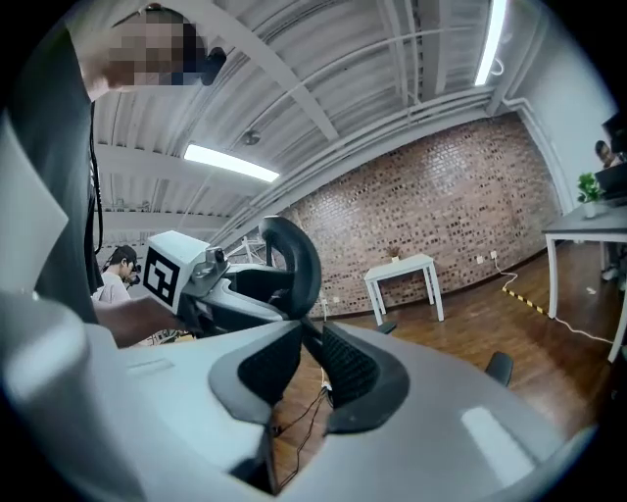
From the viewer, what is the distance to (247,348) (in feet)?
0.198

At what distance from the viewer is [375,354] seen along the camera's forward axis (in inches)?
2.32

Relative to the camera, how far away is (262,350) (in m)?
0.063

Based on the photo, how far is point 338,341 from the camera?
3.25 inches

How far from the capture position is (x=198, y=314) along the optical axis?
116mm

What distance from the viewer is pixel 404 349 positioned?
0.059 m

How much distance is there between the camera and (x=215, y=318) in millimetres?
110

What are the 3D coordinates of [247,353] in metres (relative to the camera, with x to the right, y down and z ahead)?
(-0.031, 0.048, 0.057)

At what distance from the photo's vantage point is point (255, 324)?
10.3 cm

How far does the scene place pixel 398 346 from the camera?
6.2cm
